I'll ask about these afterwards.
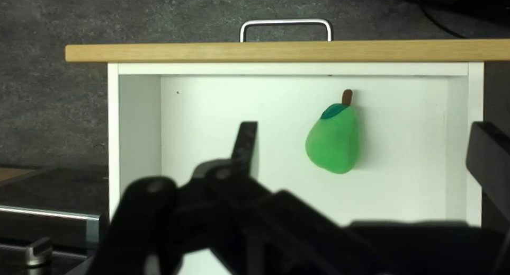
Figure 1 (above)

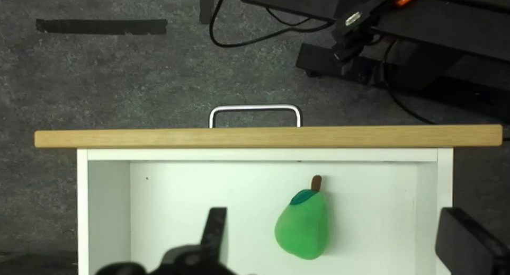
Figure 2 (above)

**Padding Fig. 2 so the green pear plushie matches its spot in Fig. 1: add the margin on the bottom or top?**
Bottom.

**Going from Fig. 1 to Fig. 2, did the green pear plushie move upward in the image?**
No.

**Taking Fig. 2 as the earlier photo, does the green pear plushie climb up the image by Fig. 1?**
Yes.

